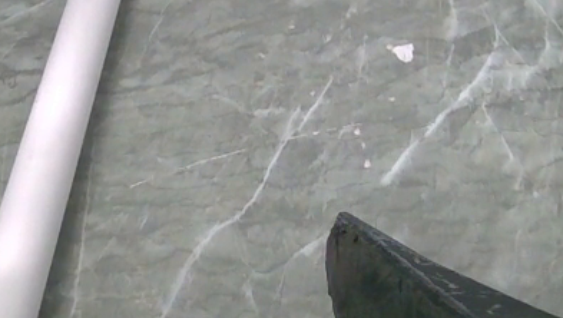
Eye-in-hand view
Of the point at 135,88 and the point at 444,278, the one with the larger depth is the point at 135,88.
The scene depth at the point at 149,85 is 28.6cm.
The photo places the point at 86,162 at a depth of 26.4cm.
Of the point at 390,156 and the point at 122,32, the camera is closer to the point at 390,156.
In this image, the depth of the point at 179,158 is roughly 26.4cm.
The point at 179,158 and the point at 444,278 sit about 17.2cm from each other.
